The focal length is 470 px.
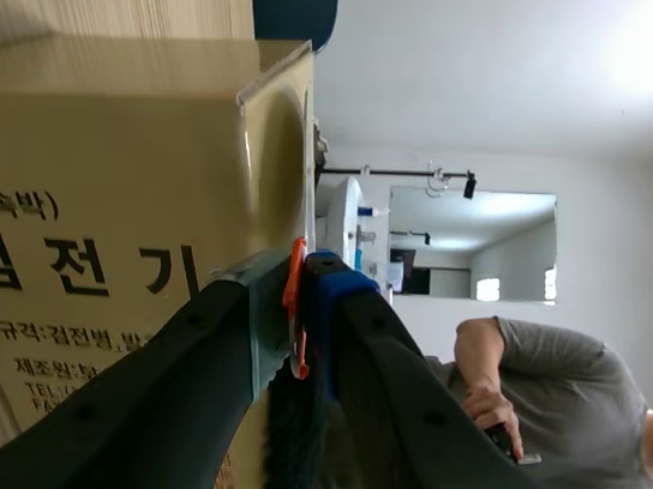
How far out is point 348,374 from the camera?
9.3cm

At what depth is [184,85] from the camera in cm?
11.6

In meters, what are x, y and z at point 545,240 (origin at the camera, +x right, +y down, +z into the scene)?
(1.194, -0.023, 2.510)

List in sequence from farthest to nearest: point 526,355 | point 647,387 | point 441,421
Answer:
1. point 647,387
2. point 526,355
3. point 441,421

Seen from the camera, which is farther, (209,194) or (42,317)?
(42,317)

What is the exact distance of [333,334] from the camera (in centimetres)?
10.2

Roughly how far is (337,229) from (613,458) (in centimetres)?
159.9

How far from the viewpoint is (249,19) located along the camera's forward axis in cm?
46.8

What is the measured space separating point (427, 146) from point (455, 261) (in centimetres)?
79.3

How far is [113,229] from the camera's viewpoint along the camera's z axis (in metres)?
0.127

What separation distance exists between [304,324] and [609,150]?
2.661m

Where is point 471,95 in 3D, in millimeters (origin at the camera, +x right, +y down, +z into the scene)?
(600, -620, 1933)

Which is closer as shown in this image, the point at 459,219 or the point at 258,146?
the point at 258,146

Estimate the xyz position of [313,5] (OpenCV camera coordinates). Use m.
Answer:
(-0.014, -0.267, 0.525)

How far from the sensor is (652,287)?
2309 mm

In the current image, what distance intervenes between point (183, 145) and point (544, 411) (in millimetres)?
932

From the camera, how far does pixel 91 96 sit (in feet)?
0.357

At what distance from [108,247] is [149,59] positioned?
2.43 inches

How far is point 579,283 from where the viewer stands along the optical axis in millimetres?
2374

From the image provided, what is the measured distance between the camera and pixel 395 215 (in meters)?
2.883

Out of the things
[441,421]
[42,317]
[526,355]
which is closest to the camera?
[441,421]

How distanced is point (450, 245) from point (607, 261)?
0.884 metres

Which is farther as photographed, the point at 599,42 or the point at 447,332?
the point at 447,332
